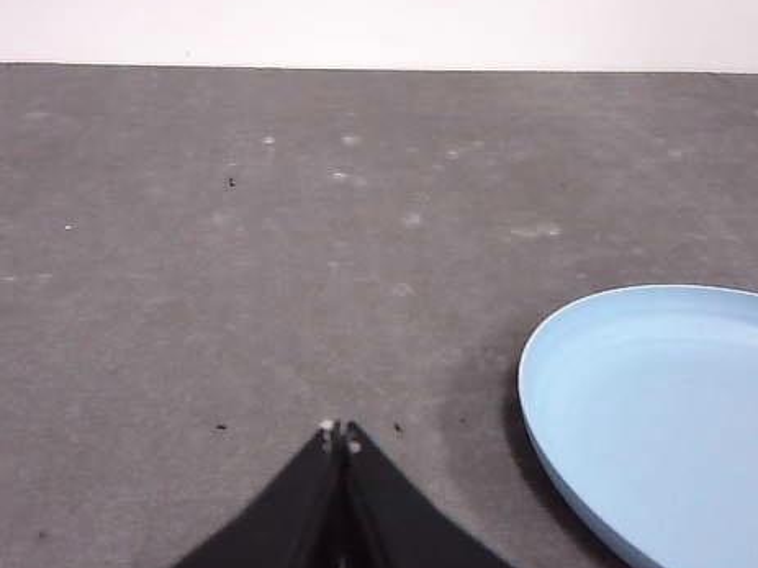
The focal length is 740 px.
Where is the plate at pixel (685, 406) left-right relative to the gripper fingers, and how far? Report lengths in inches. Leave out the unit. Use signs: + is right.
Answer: +5.9
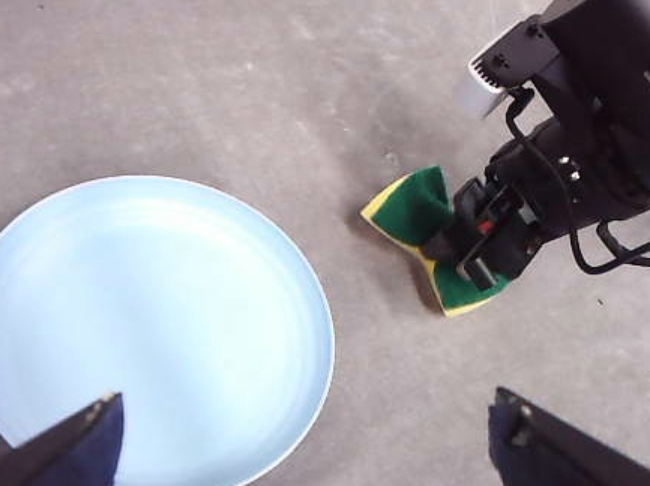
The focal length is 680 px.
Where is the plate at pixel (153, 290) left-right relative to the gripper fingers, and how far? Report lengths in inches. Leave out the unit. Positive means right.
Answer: -3.6
